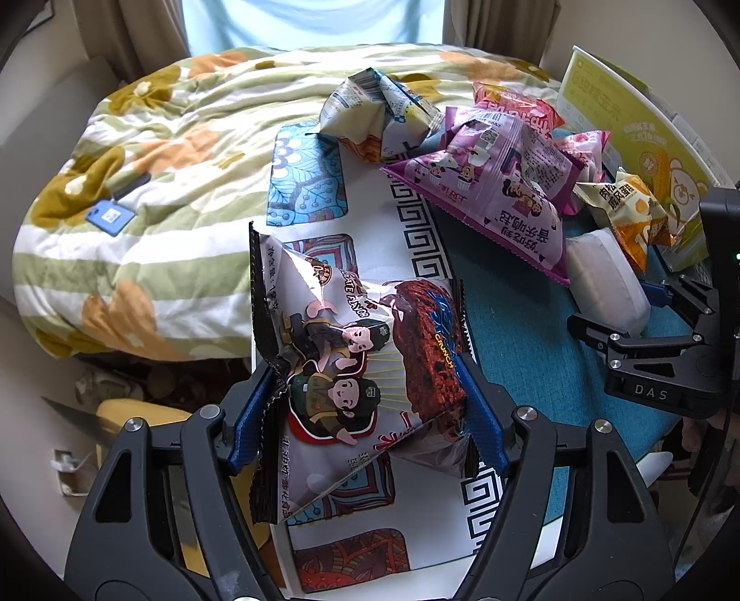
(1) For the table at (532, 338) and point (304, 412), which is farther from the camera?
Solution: The table at (532, 338).
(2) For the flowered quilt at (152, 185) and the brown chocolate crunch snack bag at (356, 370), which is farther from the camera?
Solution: The flowered quilt.
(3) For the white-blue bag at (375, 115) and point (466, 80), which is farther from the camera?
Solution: Point (466, 80).
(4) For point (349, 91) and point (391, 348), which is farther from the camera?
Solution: Point (349, 91).
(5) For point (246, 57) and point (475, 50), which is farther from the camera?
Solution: Point (475, 50).
